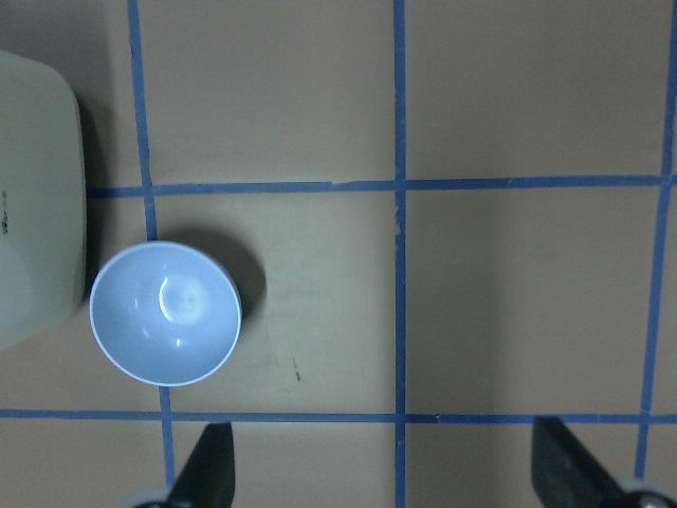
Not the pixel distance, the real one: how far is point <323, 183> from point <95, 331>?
It's about 24.7 centimetres.
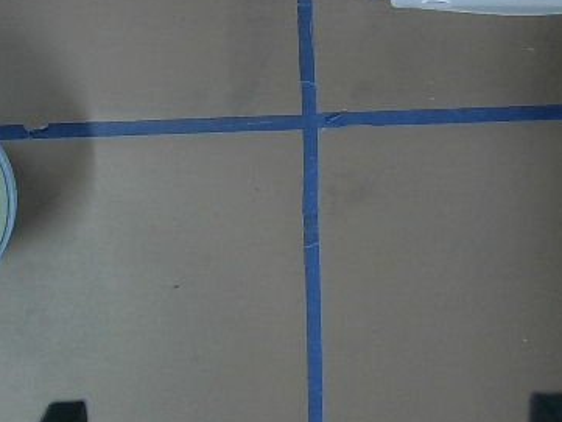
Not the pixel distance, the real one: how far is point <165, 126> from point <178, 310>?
It's about 12.6 centimetres.
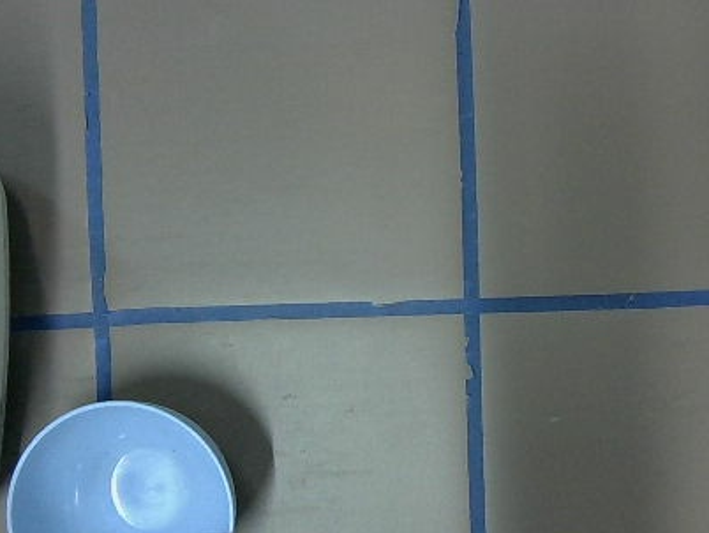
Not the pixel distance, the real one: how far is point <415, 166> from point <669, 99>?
It's about 16.6 centimetres.
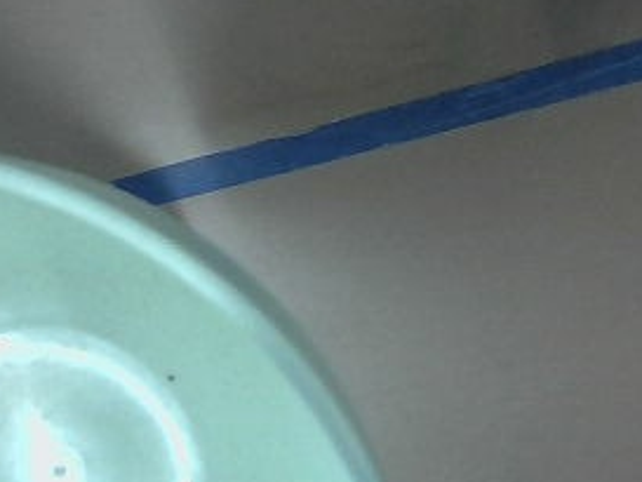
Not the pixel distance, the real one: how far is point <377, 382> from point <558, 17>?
It's about 11.0 centimetres.
